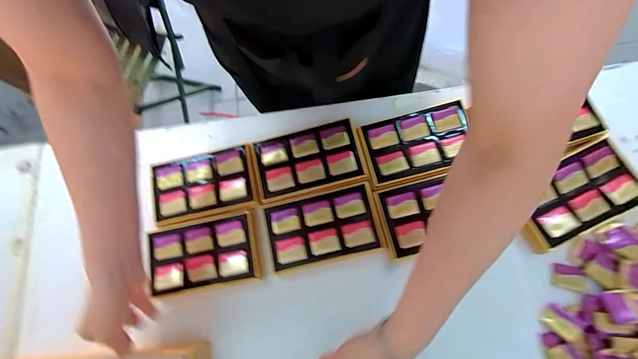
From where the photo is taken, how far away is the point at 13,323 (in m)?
0.459

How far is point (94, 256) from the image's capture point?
309mm

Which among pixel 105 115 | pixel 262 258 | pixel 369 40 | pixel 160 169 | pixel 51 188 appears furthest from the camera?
pixel 51 188

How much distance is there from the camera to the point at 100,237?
313mm

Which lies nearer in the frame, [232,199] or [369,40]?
[369,40]

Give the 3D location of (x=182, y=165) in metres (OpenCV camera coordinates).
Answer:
(-0.224, -0.022, 0.484)

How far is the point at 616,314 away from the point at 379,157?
36.9 centimetres

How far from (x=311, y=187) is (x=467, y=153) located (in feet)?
0.807

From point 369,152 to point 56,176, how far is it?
0.606 metres

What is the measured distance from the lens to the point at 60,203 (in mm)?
566

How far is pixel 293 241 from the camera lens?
1.403ft

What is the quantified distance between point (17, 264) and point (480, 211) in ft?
2.310

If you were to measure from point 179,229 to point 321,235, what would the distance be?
0.216m

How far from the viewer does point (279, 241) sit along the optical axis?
433mm

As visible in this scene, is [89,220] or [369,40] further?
[369,40]

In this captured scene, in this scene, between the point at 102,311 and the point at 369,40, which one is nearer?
the point at 102,311

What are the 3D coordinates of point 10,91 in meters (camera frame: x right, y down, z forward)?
(-1.659, -0.472, 1.591)

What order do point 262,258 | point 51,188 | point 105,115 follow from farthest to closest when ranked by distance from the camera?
point 51,188 > point 262,258 > point 105,115

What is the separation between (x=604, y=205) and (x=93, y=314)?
64.2 cm

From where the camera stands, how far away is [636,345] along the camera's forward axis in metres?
0.371

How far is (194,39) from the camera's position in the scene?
1.078 meters

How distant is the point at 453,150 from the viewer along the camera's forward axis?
0.437m

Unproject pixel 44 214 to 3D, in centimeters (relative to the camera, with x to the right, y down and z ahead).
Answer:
(-49.4, 6.4, 53.3)
